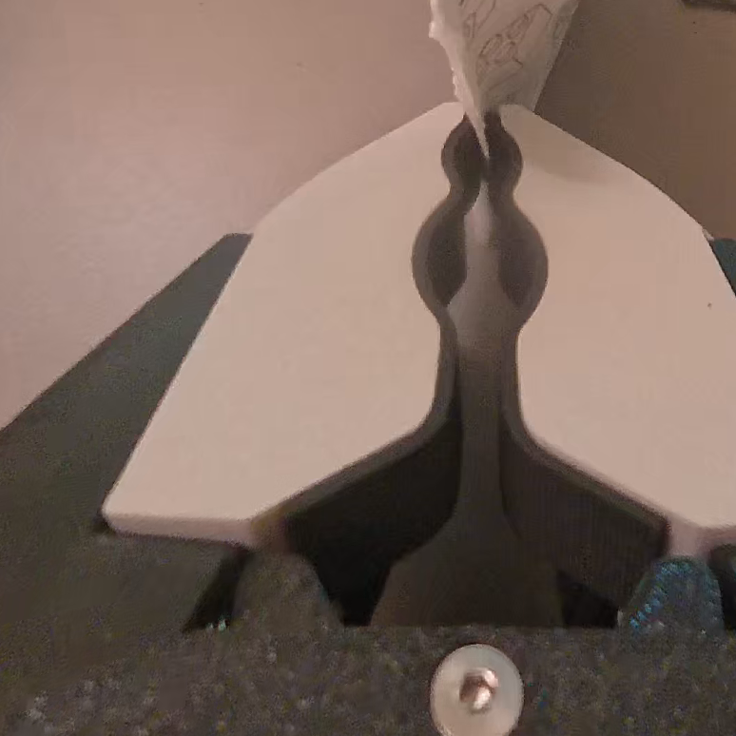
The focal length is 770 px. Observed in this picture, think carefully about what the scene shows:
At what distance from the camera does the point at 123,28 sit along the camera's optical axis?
0.583 ft

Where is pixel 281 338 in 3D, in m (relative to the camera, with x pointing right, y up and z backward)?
(-0.008, 0.005, -0.084)

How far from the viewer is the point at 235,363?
82 millimetres

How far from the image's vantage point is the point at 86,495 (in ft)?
0.242

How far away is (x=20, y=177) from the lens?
176 millimetres

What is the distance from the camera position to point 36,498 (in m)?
0.074

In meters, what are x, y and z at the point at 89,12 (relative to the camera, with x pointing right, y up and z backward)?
(-0.066, 0.086, -0.180)

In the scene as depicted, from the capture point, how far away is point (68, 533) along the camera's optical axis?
7.2cm

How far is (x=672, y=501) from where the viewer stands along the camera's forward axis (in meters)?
0.067

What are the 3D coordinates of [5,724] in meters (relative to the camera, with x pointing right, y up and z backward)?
(-0.023, -0.021, -0.063)

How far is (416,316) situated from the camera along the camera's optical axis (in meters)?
0.084

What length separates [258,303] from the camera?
8.8 centimetres
